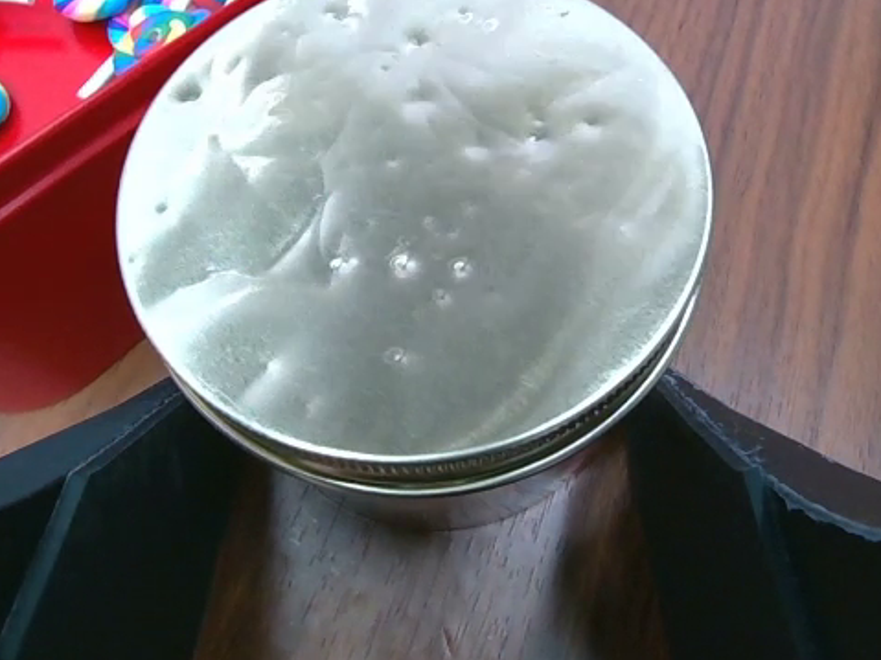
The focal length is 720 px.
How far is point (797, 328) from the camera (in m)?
0.154
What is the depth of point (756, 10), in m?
0.199
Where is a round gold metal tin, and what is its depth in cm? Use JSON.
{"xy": [411, 230], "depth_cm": 9.2}
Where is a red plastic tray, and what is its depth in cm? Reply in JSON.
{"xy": [6, 331], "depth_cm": 11.8}
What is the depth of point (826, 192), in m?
0.171
